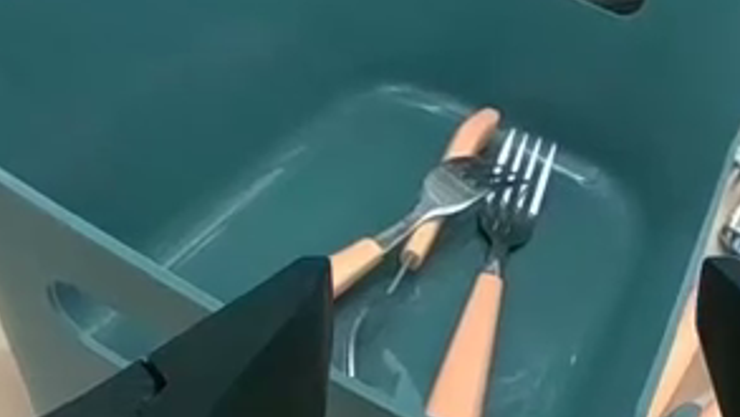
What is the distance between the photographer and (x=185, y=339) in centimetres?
8.1

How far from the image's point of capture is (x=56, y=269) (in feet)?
0.54

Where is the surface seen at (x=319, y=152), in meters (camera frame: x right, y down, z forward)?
(-0.021, -0.024, 0.349)

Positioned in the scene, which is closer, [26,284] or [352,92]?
[26,284]

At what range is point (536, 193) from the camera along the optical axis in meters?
0.34

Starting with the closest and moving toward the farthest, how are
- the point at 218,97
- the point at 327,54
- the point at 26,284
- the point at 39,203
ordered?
the point at 39,203 < the point at 26,284 < the point at 218,97 < the point at 327,54

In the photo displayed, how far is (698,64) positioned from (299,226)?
0.547ft

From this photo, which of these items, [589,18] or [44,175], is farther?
[589,18]

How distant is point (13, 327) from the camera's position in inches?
7.88

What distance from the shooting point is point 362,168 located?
0.35m

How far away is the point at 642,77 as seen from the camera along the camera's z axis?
12.81 inches

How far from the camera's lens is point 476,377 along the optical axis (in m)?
0.27

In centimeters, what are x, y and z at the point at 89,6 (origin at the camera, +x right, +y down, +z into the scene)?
(-7.7, -5.6, 23.0)

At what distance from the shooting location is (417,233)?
0.31m

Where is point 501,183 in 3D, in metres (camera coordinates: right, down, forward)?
(0.055, -0.011, 0.338)

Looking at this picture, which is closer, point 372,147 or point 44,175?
point 44,175

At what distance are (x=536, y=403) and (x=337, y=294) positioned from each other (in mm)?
78

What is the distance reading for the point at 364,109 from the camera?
14.62 inches

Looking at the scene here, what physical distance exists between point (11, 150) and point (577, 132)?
23.2cm

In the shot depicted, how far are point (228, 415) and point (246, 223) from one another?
247 millimetres

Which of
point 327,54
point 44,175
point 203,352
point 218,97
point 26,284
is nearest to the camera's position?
point 203,352

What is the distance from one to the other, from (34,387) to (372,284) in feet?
0.40
